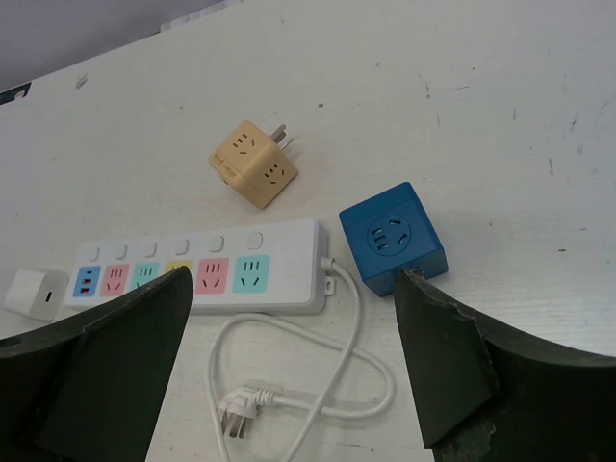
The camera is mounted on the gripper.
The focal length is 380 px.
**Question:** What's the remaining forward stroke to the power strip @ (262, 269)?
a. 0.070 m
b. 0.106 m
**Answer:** b. 0.106 m

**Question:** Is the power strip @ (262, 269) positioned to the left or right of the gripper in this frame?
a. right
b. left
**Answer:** b. left

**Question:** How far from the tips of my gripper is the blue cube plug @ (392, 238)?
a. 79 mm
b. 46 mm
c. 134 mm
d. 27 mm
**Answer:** c. 134 mm

